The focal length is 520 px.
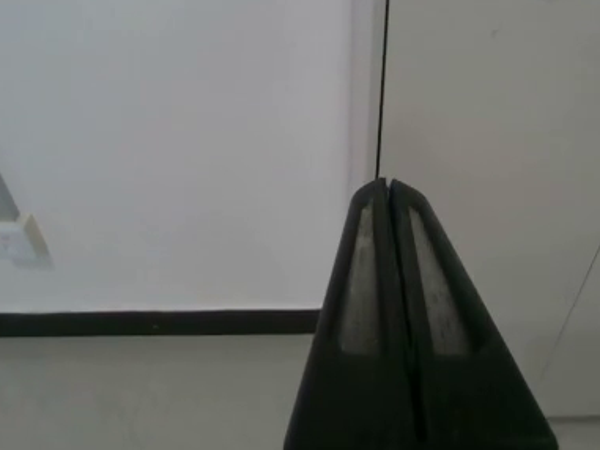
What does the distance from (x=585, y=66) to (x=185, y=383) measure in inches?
32.50

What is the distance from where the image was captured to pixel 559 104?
0.414 meters

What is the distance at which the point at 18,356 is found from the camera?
3.278 feet

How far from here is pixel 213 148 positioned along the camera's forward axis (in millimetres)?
766

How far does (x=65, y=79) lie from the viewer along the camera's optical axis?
2.318ft

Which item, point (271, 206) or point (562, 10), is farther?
point (271, 206)

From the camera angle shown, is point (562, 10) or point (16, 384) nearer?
point (562, 10)

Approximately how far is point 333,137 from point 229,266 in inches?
12.37

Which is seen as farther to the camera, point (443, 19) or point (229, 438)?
point (229, 438)

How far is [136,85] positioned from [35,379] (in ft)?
1.953

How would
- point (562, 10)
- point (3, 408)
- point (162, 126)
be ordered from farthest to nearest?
point (3, 408)
point (162, 126)
point (562, 10)

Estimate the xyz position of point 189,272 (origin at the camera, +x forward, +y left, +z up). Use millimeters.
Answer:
(928, 195, -85)

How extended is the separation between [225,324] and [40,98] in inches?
19.93

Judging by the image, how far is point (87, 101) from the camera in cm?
72.5

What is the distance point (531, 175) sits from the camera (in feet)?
1.513

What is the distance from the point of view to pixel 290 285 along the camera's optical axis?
37.24 inches

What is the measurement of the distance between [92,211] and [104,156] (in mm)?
112

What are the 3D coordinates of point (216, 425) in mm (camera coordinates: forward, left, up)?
(898, 144, -347)

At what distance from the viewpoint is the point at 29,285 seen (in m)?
0.952

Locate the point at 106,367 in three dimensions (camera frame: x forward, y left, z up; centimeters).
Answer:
(97.7, 35.8, -26.4)

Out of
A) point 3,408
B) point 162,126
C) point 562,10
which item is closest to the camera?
point 562,10

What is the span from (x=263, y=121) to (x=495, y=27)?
0.414 meters

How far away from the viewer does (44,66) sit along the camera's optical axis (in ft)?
2.287
